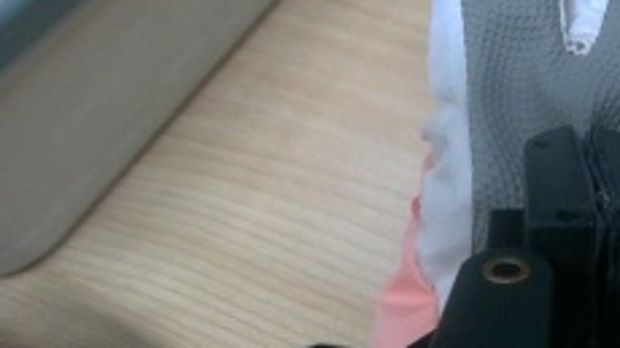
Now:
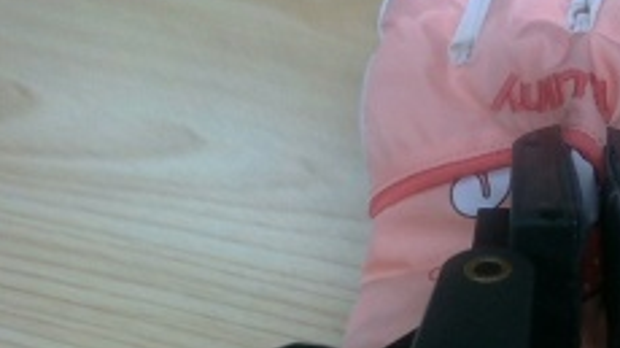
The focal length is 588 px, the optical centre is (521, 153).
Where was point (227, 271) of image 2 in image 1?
out of view
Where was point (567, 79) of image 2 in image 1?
out of view
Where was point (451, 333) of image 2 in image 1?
on the gripper
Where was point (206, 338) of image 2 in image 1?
out of view
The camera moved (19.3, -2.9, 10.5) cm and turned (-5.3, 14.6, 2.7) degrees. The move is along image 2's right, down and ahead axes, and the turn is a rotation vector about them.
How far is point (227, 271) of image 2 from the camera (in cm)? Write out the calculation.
In image 1: out of view, so can't triangulate
Estimated depth ≈ 14.7 cm
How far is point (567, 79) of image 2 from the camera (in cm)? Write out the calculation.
In image 1: out of view, so can't triangulate
Estimated depth ≈ 13.7 cm
